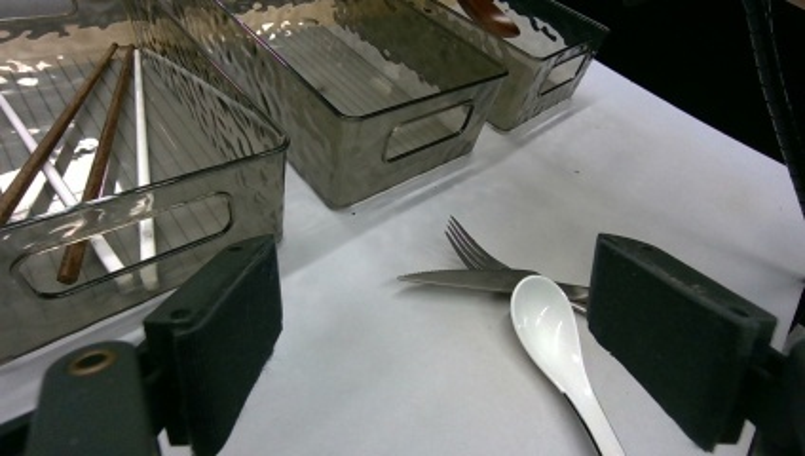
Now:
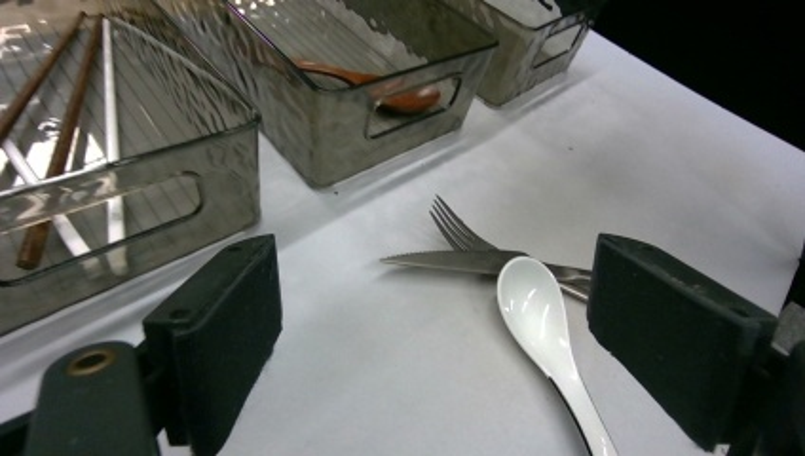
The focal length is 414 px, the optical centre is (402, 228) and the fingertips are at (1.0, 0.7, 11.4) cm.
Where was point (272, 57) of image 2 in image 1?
[296, 86]
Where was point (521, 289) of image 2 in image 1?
[533, 307]
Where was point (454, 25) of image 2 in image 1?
[465, 55]
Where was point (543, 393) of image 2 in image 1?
[557, 408]
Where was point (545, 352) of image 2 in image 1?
[559, 368]
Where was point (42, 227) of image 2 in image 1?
[80, 244]
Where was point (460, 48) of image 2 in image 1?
[471, 77]
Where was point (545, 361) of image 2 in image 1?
[559, 377]
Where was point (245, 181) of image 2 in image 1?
[269, 202]
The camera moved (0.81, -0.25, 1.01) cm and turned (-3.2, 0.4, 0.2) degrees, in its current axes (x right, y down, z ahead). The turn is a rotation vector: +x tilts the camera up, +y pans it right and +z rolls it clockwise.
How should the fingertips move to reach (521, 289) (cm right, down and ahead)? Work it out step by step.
Same point in image 1: (533, 307)
Lens distortion: small
Corrected for the turn = (533, 307) rotated by (3.2, -0.4, -0.2) degrees = (529, 283)
Shift in x = 529 - 521 = 8 px, too small to triangulate
Estimated depth: about 23.9 cm
Right of the camera = (x - centre x) * depth / focal length = (521 - 402) * 23.9 / 414 = 6.9 cm
Down from the camera = (y - centre y) * depth / focal length = (289 - 228) * 23.9 / 414 = 3.5 cm
Offset = (right, down, depth) - fingertips = (6.9, 3.5, 23.9) - (1.0, 0.7, 11.4) = (5.9, 2.8, 12.5) cm
Between the fingers? no
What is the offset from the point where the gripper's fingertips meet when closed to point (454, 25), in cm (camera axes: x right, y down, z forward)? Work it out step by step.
Same point in image 1: (465, 55)
Lens distortion: small
Corrected for the turn = (465, 55) rotated by (3.2, -0.4, -0.2) degrees = (463, 27)
Shift in x = 463 - 454 = 9 px, too small to triangulate
Estimated depth: about 31.0 cm
Right of the camera = (x - centre x) * depth / focal length = (454 - 402) * 31.0 / 414 = 3.9 cm
Down from the camera = (y - centre y) * depth / focal length = (25 - 228) * 31.0 / 414 = -15.2 cm
Offset = (right, down, depth) - fingertips = (3.9, -15.2, 31.0) - (1.0, 0.7, 11.4) = (2.9, -15.9, 19.6) cm
Between the fingers? no
